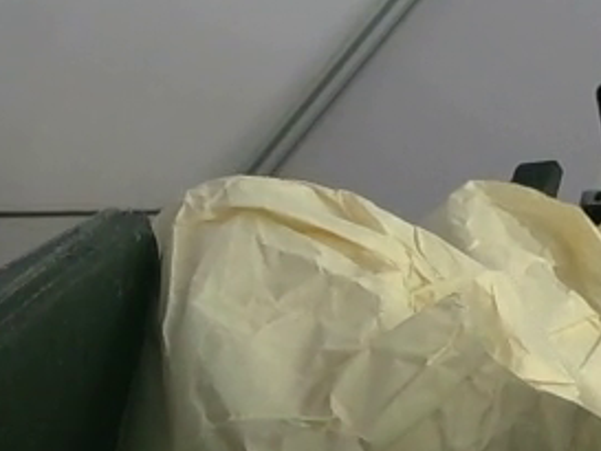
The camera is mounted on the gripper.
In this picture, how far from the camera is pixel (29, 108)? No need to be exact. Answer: 68 cm.
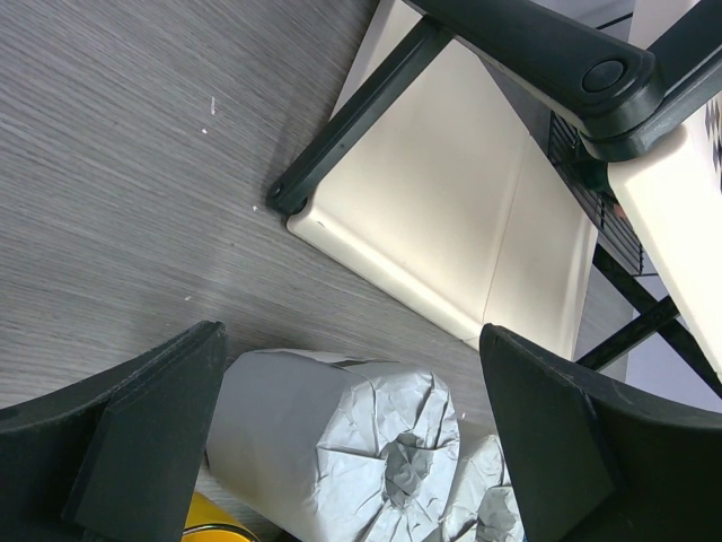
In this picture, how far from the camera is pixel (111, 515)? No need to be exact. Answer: 8 cm.
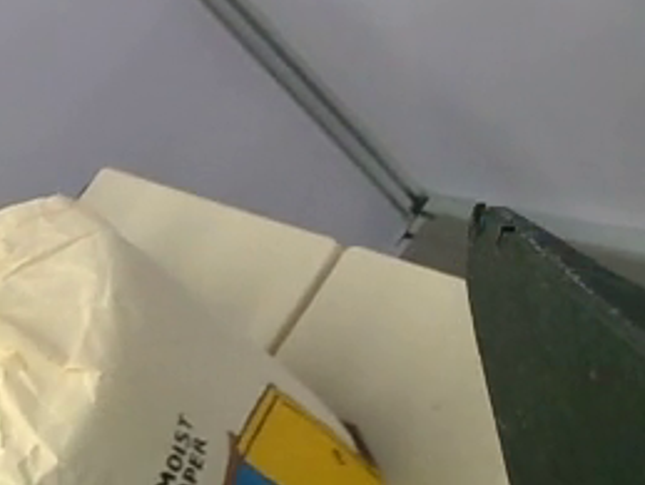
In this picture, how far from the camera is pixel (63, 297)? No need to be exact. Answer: 21 cm.
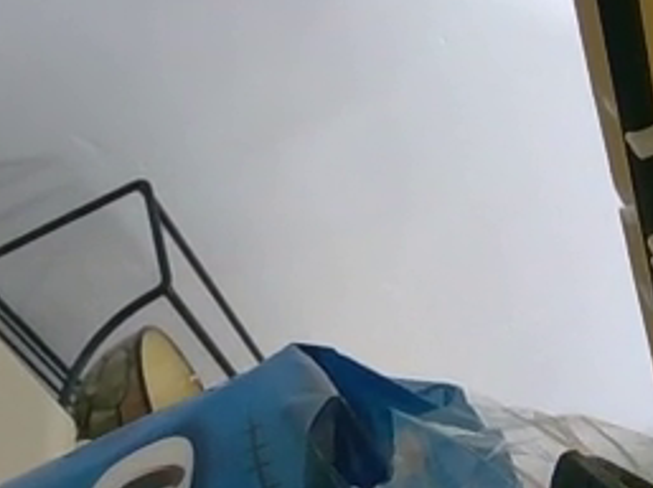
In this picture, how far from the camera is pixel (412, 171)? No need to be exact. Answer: 58 cm.
